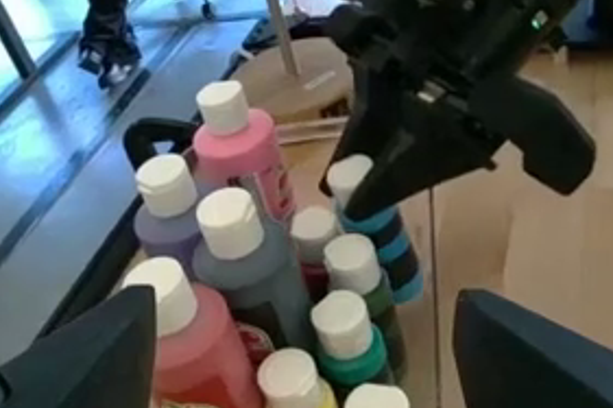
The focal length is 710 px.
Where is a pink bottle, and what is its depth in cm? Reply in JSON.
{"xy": [210, 398], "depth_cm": 31.2}
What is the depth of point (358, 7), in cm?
42.9
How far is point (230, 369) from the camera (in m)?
0.313
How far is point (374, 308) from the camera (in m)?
0.371
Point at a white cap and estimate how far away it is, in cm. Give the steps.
Location: (227, 221)
Edges: (219, 190), (241, 258)
Span in the image = sqrt((241 - 219)^2 + (258 - 190)^2) = 71 px
Physical span ≈ 3.3 cm
Depth = focal length * physical span / span in the image = 710 * 3.3 / 71 = 33.0 cm
